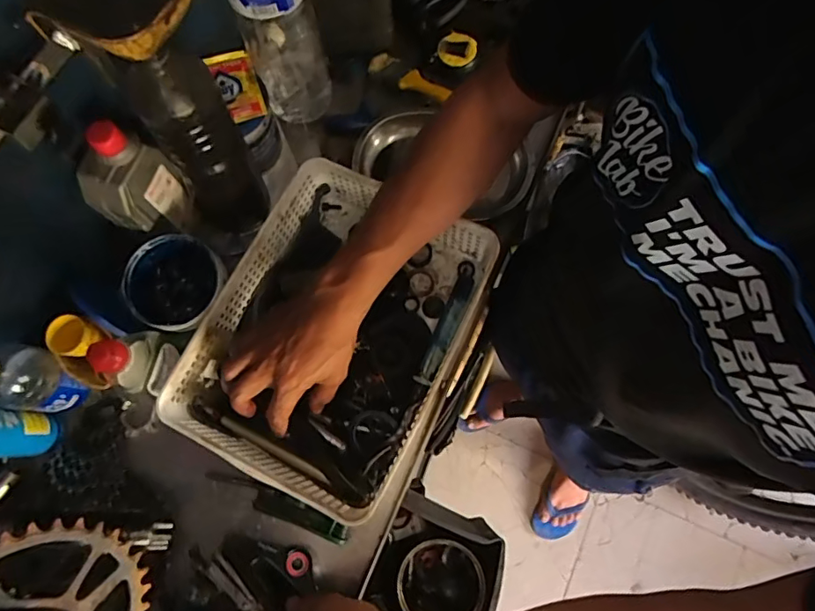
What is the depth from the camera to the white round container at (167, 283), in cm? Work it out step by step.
Opposite edges: (197, 239), (141, 322)
Real size across the view ~ 11.3 cm
Size in the image = sqrt((197 - 141)**2 + (322 - 239)**2) = 100 px
Focal length ~ 510 px
Depth = focal length * real size / size in the image = 510 * 11.3 / 100 = 57.6 cm
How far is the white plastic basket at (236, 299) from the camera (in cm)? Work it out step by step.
Opposite edges: (464, 218), (294, 498)
Real size across the view ~ 36.2 cm
Size in the image = sqrt((464 - 294)**2 + (498 - 218)**2) = 328 px
Depth = focal length * real size / size in the image = 510 * 36.2 / 328 = 56.3 cm
